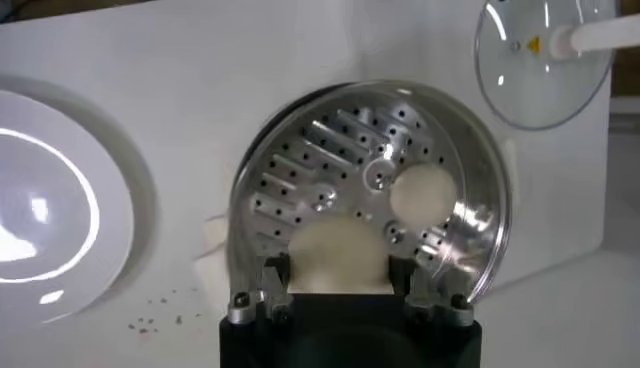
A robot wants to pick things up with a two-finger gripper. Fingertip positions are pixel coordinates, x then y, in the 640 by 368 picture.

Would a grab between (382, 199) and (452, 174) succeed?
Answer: Yes

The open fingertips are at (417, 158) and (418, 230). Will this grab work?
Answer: Yes

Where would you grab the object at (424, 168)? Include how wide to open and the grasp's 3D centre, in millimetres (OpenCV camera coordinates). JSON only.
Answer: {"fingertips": [[400, 227], [438, 160]], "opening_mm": 90, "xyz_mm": [112, 8, 387]}

